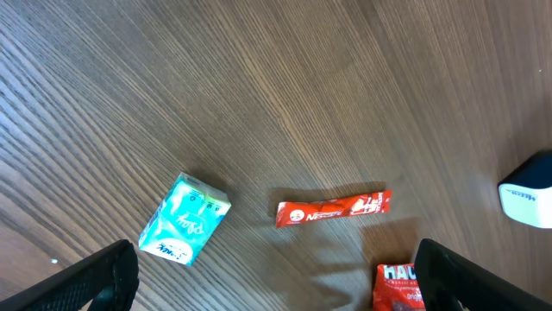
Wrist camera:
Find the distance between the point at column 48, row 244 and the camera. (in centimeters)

Roughly 23.8 centimeters

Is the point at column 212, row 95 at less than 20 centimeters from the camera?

No

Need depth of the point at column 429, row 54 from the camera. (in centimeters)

Roughly 31.3 centimeters

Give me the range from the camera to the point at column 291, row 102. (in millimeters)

Roughly 274 millimeters

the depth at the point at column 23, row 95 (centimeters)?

Roughly 20.1 centimeters

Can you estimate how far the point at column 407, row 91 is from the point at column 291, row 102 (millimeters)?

Roughly 144 millimeters

